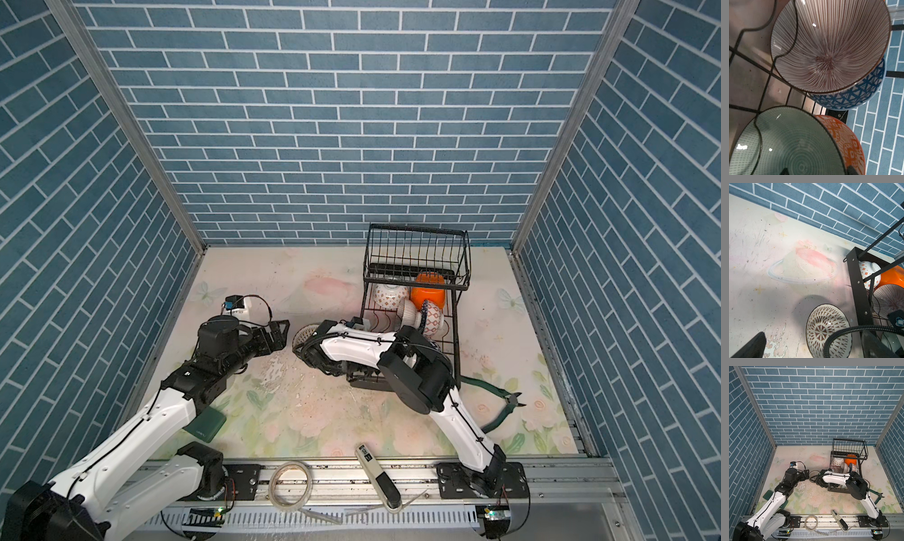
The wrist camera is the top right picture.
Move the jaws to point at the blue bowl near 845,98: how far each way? Right by 4.3 cm / up by 1.9 cm
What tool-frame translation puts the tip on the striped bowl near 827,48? Right by 1.6 cm / up by 7.8 cm / forward by 10.9 cm
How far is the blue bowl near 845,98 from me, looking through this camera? Around 16.8 cm
